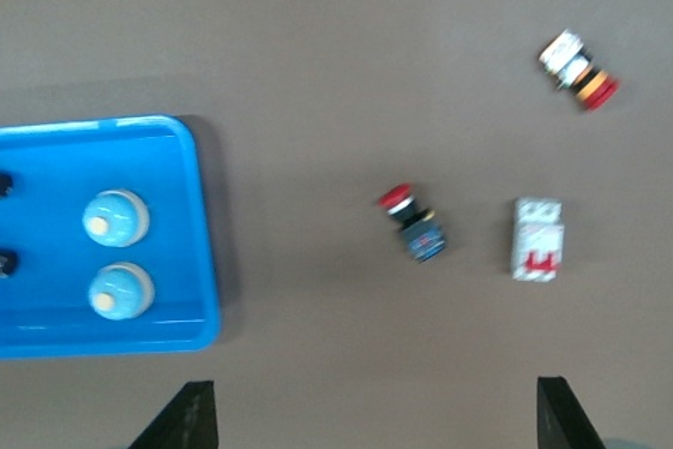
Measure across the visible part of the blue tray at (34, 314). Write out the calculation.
Physical size ≈ 26.3 cm
Opposite edges: (81, 121), (89, 353)
Size in pixels = √((89 - 81)² + (353 - 121)²) = 232 px
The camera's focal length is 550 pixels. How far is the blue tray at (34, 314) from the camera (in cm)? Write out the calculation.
Distance from the camera = focal length · physical size / size in pixels = 550 · 26.3 / 232 = 62.3 cm
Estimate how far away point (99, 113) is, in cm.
60.3
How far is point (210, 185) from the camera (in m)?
0.605
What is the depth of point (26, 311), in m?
0.651
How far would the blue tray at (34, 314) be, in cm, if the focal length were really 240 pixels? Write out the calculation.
Distance from the camera = focal length · physical size / size in pixels = 240 · 26.3 / 232 = 27.2 cm
